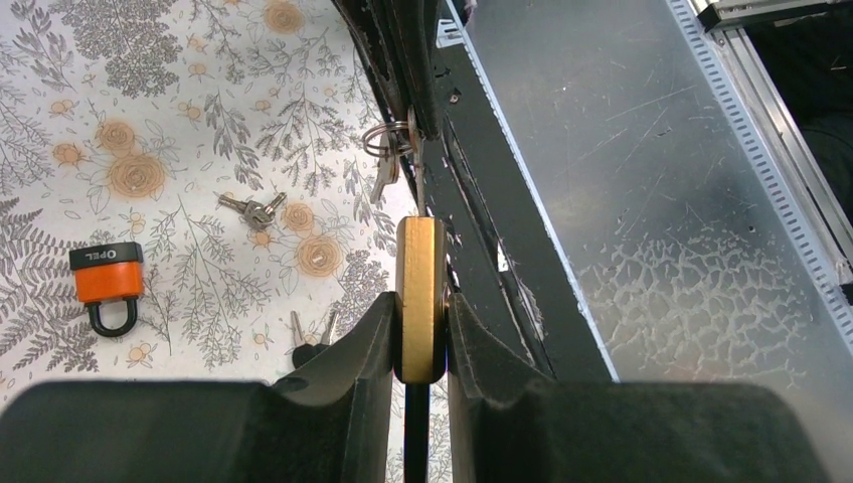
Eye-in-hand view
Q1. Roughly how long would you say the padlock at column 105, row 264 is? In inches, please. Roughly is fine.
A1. 3in or so.

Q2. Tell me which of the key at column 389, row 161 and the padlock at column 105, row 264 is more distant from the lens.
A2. I think the padlock.

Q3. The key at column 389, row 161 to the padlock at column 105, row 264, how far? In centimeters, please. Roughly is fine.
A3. Close to 30cm.

